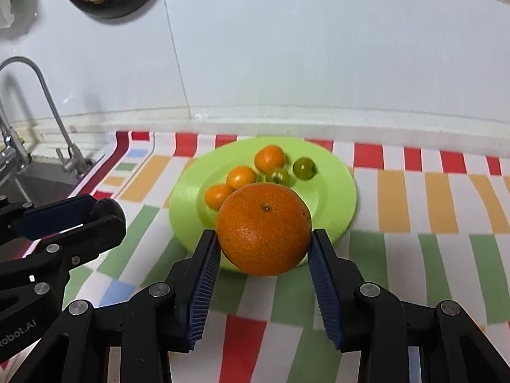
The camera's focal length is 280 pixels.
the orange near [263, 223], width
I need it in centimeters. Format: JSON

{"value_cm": 4}

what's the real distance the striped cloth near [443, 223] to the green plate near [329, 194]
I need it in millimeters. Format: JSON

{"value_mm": 144}

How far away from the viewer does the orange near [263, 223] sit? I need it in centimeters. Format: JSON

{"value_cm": 10}

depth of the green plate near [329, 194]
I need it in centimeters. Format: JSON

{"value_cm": 32}

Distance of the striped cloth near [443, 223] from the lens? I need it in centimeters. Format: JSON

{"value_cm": 27}

